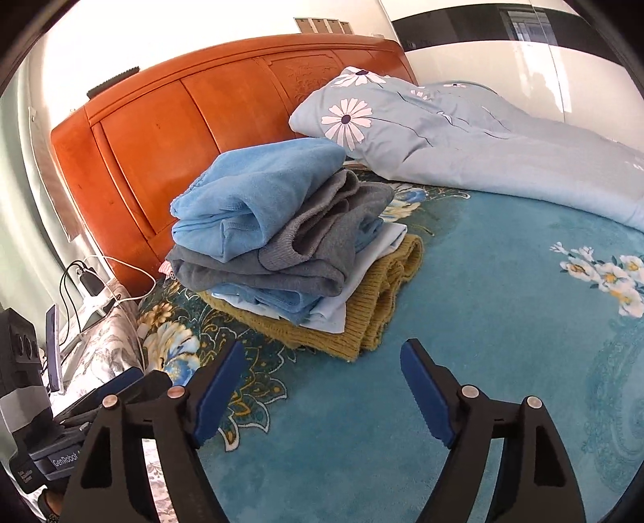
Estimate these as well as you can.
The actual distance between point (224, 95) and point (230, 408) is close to 76 cm.
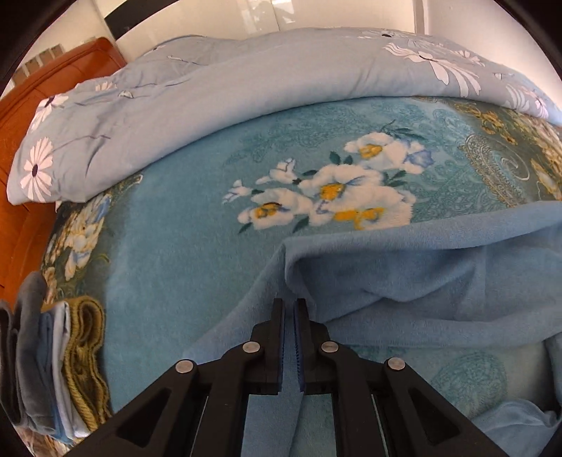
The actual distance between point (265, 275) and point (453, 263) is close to 12 cm.
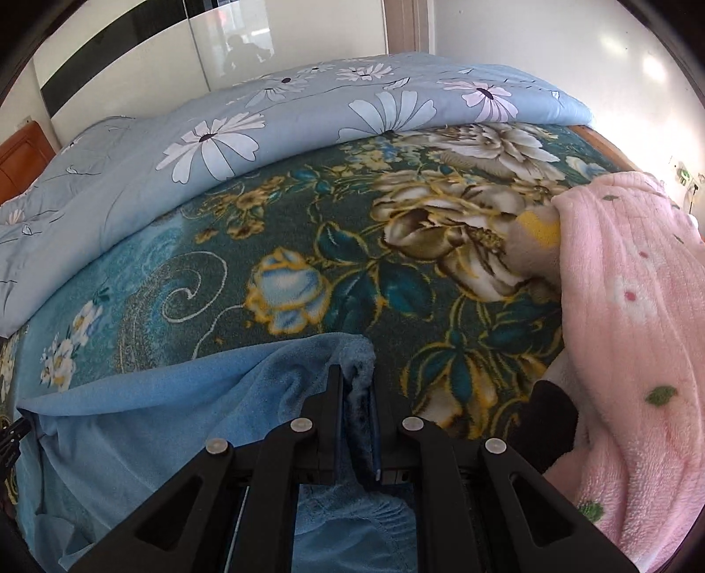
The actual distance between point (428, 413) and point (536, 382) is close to 7 cm.
